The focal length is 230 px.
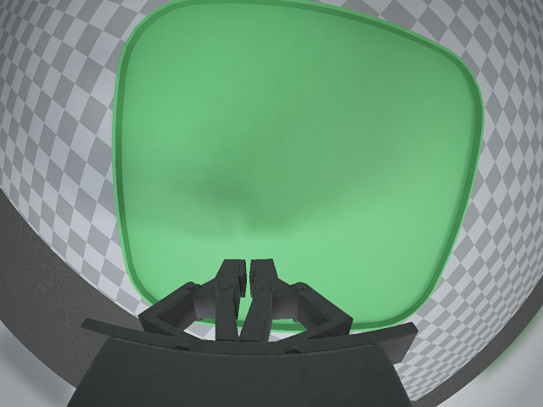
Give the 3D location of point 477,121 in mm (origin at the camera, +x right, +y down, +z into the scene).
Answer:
(161, -64, 122)

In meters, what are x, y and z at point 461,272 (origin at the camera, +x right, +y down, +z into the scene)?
(0.192, 0.070, 0.172)

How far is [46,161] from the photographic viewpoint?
0.431ft

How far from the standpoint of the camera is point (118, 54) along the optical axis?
11.1 cm

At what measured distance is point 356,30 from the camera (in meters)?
0.108

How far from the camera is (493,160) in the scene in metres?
0.136

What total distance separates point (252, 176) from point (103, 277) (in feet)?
0.558

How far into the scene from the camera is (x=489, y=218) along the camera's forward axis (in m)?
0.154

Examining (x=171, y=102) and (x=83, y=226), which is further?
(x=83, y=226)

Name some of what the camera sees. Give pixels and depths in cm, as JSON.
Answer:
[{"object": "tray", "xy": [293, 153], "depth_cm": 13.3}]

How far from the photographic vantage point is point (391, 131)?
129mm

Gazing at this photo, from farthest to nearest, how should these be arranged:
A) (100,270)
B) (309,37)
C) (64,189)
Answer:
(100,270), (64,189), (309,37)

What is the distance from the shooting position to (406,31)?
0.100m

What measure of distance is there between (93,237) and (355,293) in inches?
8.78

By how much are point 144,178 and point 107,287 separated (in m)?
0.125

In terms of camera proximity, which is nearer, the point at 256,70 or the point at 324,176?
the point at 256,70

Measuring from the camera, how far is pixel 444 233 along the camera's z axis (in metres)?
0.153

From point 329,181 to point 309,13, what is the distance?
108 millimetres
